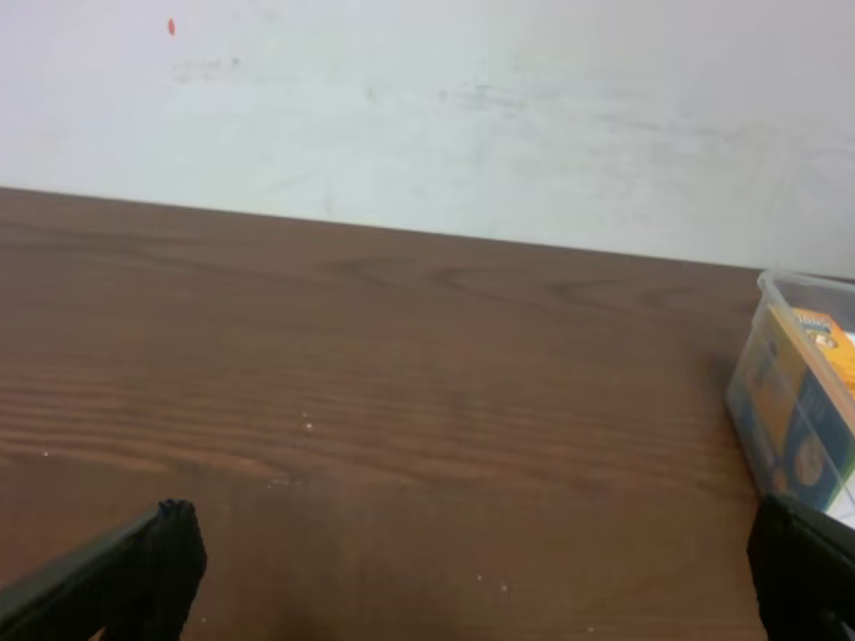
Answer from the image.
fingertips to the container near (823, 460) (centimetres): 28
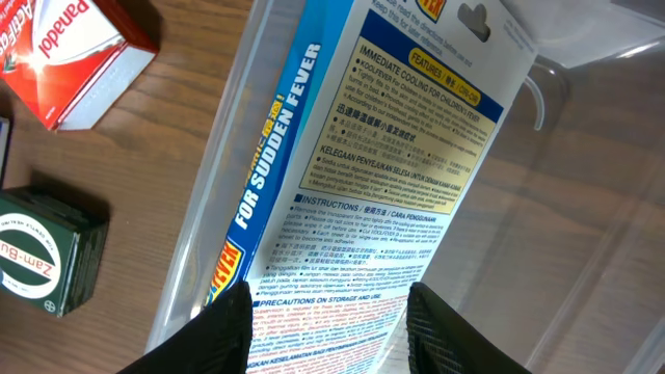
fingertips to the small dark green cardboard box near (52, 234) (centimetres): 20
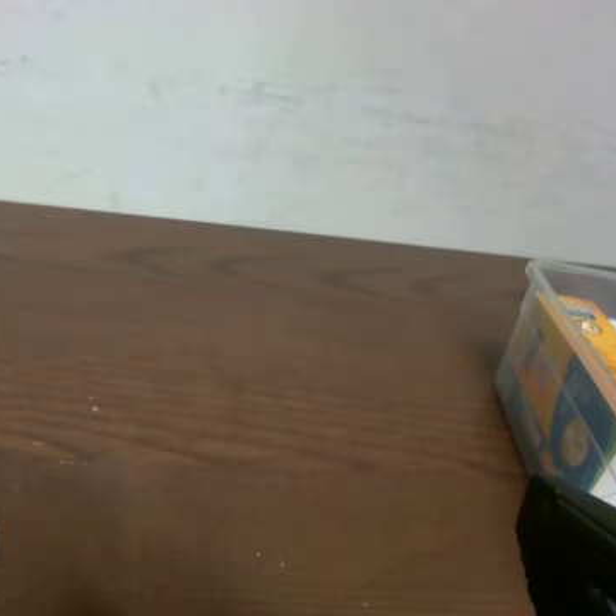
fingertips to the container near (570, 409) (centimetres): 29
